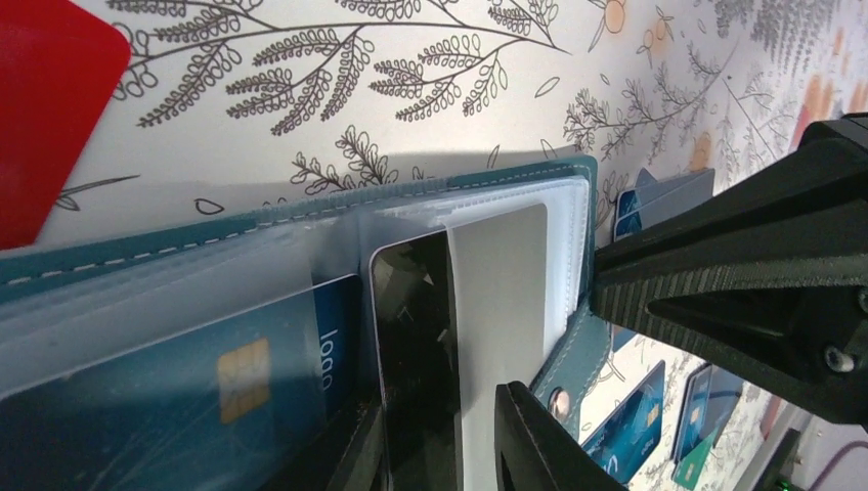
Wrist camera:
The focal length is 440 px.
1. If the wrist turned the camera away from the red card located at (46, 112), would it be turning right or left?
right
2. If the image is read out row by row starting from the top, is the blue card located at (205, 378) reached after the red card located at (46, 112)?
yes
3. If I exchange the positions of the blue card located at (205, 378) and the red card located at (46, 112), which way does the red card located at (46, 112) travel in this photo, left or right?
right
